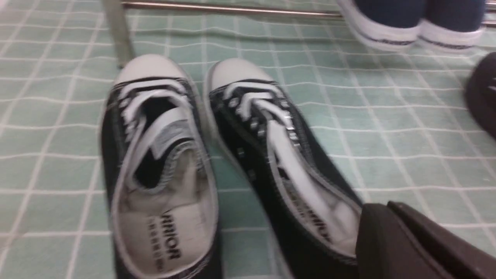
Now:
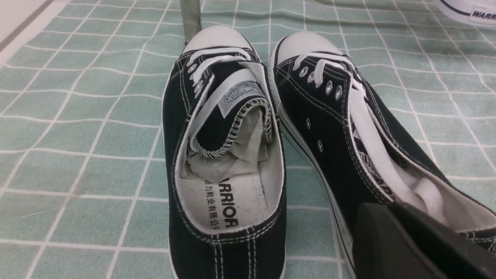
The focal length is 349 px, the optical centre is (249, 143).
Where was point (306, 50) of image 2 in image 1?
[237, 78]
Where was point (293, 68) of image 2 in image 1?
[225, 97]
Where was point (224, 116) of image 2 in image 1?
[156, 158]
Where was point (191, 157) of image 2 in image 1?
[130, 194]
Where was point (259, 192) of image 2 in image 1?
[199, 221]
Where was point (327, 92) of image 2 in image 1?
[252, 127]
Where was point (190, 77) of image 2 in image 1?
[122, 113]
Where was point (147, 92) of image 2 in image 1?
[83, 121]
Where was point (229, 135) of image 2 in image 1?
[163, 175]
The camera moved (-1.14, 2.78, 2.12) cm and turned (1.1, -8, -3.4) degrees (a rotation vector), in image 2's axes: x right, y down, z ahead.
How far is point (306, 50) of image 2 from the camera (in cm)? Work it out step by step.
In image 1: (237, 78)
Lens distortion: small
With the camera's turn undone = (237, 78) rotated by (-1.1, 8, 3.4) degrees = (290, 85)
Parallax in y = 85 − 50 = 35 px
Pixels from centre = 85 − 143 = -58 px
Depth = (focal length × move down − pixels from centre × move ahead) / parallax = (349 × 2.78 − (-58) × 2.12) / 35 = (970.22 − (-122.96)) / 35 = 1093.18 / 35 = 31.2 cm
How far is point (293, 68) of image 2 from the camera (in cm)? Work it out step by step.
In image 1: (225, 97)
Lens distortion: small
With the camera's turn undone = (225, 97) rotated by (-1.1, 8, 3.4) degrees = (276, 104)
Parallax in y = 104 − 68 = 36 px
Pixels from centre = 104 − 143 = -39 px
Depth = (focal length × move down − pixels from centre × move ahead) / parallax = (349 × 2.78 − (-39) × 2.12) / 36 = (970.22 − (-82.68)) / 36 = 1052.9 / 36 = 29.2 cm
